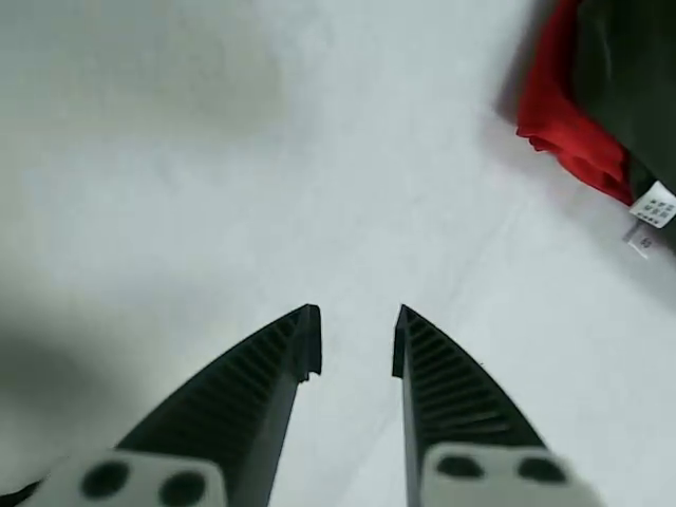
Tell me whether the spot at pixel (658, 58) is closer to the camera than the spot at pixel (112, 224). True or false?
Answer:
true
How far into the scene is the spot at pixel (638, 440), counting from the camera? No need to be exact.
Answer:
Around 235 mm.
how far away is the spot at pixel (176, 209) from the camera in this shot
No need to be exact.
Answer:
The camera is 185 mm from the spot at pixel (176, 209).
